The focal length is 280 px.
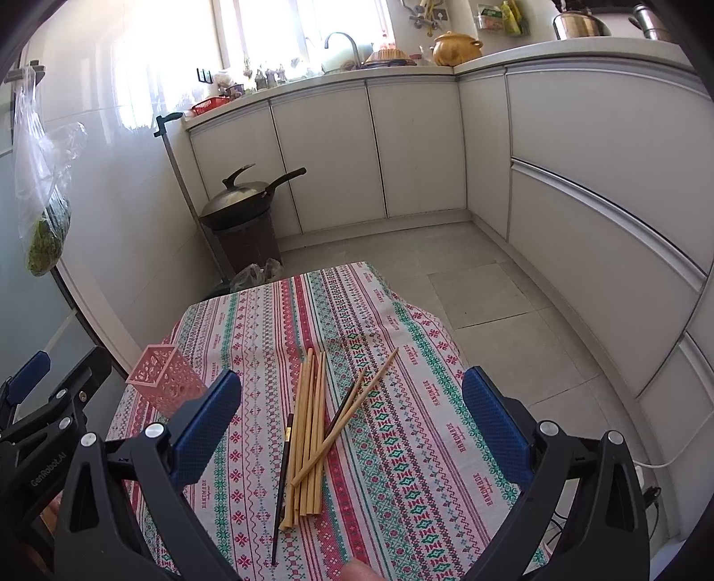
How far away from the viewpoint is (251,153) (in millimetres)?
1016

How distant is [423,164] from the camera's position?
109.3cm

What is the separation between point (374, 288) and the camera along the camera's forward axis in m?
0.508

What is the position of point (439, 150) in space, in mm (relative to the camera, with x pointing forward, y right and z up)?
(1053, 384, 641)

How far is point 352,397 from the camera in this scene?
0.333 metres

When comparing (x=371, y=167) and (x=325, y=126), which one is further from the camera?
(x=371, y=167)

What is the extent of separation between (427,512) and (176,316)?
0.933m

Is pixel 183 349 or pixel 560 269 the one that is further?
pixel 560 269

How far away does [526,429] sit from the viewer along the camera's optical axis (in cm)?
6.5

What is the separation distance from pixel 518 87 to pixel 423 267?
0.748m

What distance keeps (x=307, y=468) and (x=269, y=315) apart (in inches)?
12.06

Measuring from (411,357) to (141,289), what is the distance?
2.551 ft

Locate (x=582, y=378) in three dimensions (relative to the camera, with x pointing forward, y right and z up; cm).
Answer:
(49.9, 59.4, -21.3)

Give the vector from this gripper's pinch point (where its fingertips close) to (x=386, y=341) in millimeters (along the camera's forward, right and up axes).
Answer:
(278, 50, -32)

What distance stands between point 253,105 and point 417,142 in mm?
715

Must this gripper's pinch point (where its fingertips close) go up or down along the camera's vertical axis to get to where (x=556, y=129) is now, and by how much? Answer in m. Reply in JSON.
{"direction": "up", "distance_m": 0.455}

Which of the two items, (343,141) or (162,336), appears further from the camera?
(343,141)

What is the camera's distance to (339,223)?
1.251 metres

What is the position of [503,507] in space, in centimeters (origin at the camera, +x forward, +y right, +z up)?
(18.1, 15.0, -21.0)

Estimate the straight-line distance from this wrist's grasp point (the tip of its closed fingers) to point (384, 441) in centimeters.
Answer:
20.2

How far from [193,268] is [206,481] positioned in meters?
0.908

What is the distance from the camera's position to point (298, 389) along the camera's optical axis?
356mm

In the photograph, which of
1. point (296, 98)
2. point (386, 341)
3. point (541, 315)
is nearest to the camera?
point (386, 341)

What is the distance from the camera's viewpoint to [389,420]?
30.0 centimetres

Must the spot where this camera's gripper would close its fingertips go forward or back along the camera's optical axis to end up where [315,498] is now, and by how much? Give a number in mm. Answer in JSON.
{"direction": "forward", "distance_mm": 96}

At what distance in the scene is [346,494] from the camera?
0.765 feet

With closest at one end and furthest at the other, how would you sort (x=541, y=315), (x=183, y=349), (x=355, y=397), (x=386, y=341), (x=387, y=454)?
(x=387, y=454) → (x=355, y=397) → (x=386, y=341) → (x=183, y=349) → (x=541, y=315)
